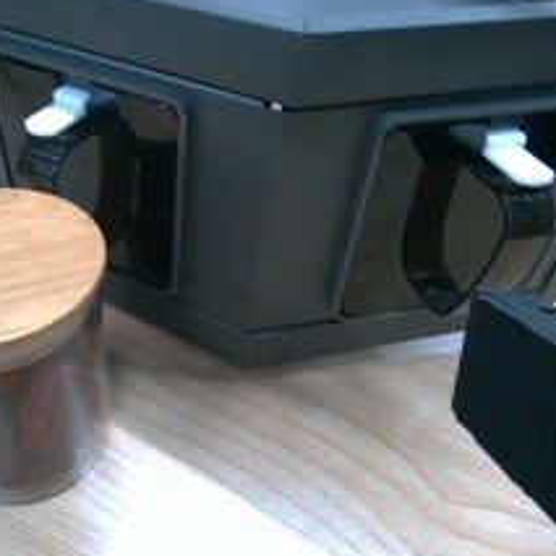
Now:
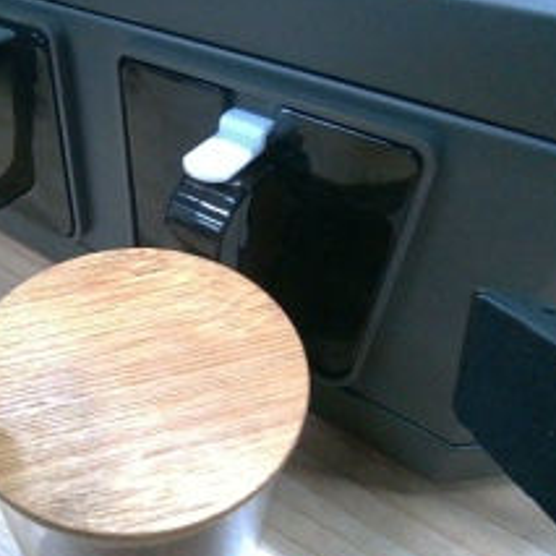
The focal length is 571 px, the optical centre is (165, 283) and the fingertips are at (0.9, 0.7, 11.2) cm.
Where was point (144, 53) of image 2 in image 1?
[0, 48]
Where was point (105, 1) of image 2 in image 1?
out of view
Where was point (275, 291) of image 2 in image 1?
[103, 220]
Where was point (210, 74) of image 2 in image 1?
[45, 61]
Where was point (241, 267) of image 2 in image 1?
[73, 199]
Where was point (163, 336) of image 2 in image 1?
[9, 240]
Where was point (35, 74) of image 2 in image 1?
out of view
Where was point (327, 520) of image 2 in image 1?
[168, 403]
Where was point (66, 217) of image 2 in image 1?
out of view
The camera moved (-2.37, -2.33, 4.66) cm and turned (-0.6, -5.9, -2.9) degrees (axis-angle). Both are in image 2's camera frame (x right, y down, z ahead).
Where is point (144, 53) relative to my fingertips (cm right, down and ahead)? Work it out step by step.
In image 1: (0, 48)
Lens distortion: small
With the camera's turn undone = (0, 48) rotated by (0.6, 5.9, 2.9) degrees = (73, 40)
Shift in x = 73 − 144 = -71 px
Pixels from centre = 73 − 165 = -92 px
Depth = (focal length × move right − pixels from centre × move ahead) / shift = (571 × (-2.37) − (-92) × 4.66) / (-71) = (-1353.27 − (-428.72)) / (-71) = -924.55 / (-71) = 13.0 cm
Right of the camera = (x − centre x) × depth / focal length = (144 − 165) × 13.0 / 571 = -0.5 cm
Down from the camera = (y − centre y) × depth / focal length = (53 − 283) × 13.0 / 571 = -5.2 cm
From the fingertips = (right, down, depth) − fingertips = (-0.5, -5.2, 13.0) − (0.9, 0.7, 11.2) = (-1.4, -5.9, 1.8) cm
Between the fingers? no
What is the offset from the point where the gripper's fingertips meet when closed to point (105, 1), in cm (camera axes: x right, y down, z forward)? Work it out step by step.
In image 1: out of view, so can't triangulate
Estimated depth ≈ 13.0 cm
Right of the camera = (x − centre x) × depth / focal length = (105 − 165) × 13.0 / 571 = -1.4 cm
Down from the camera = (y − centre y) × depth / focal length = (1 − 283) × 13.0 / 571 = -6.4 cm
From the fingertips = (right, down, depth) − fingertips = (-1.4, -6.4, 13.0) − (0.9, 0.7, 11.2) = (-2.3, -7.1, 1.8) cm
Between the fingers? no
